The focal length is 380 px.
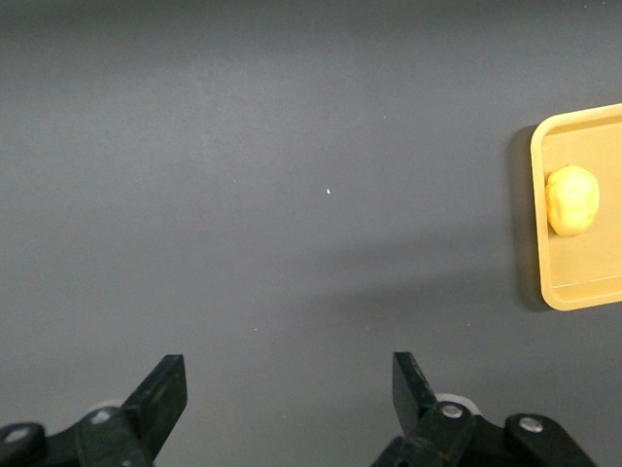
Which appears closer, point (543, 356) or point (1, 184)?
point (1, 184)

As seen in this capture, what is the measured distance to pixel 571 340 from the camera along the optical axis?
550 mm

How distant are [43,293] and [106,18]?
0.371 metres

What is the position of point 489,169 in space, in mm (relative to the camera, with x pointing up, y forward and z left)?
(92, 507, -237)

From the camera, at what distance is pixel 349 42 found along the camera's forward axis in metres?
0.476

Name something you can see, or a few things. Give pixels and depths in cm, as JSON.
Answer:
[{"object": "tray", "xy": [584, 282], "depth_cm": 53.3}]

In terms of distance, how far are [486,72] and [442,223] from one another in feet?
0.667

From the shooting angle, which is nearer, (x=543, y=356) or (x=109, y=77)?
(x=109, y=77)

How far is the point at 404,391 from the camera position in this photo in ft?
0.432

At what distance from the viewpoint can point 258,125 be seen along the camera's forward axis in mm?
489

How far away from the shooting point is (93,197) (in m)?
0.497

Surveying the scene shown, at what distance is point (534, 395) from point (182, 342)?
1.728 feet

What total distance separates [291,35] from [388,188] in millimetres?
231

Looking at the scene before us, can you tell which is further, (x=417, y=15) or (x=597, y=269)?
(x=597, y=269)

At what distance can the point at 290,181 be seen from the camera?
50.2 cm

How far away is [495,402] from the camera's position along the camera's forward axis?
562mm

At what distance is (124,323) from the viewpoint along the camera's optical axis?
0.527 meters

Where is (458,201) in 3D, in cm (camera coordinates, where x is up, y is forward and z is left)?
(4.9, 51.3, -19.7)
